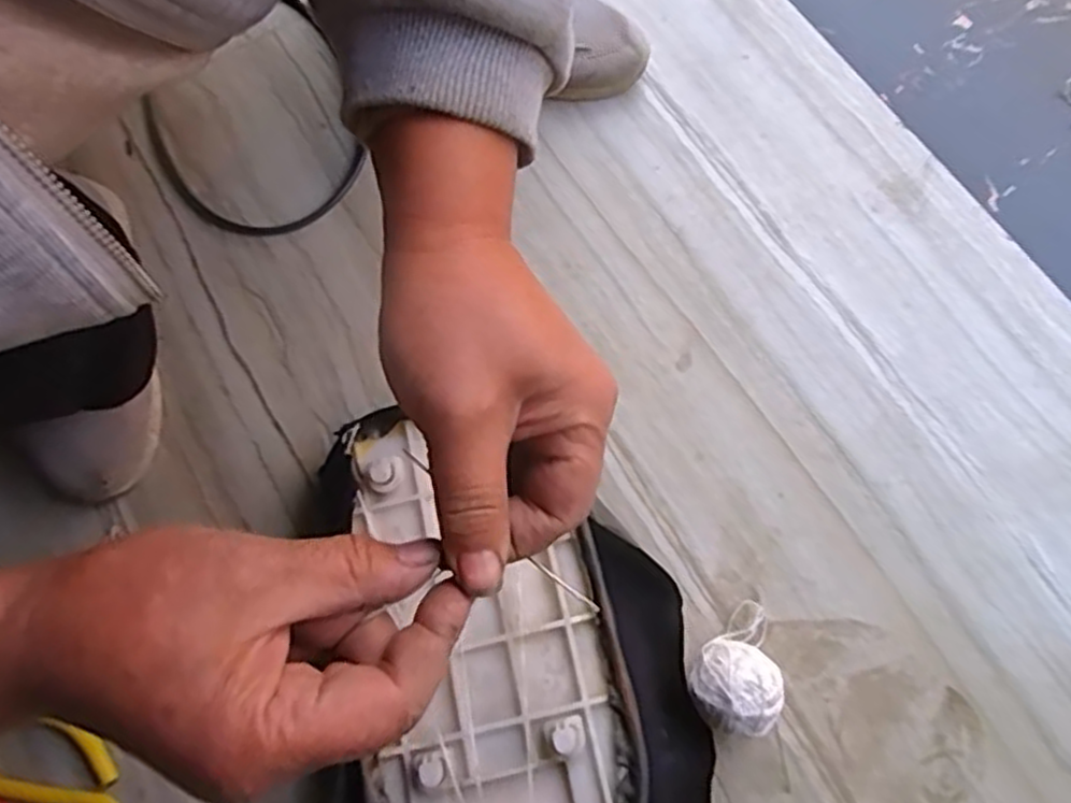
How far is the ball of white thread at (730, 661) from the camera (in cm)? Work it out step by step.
Endpoints: (748, 600), (749, 738)
Physical size ≈ 8.3 cm
Size in pixels = √((749 − 748)² + (738 − 600)²) = 138 px
Focal length ≈ 780 px
Distance = focal length × physical size ÷ size in pixels = 780 × 8.3 ÷ 138 = 46.9 cm
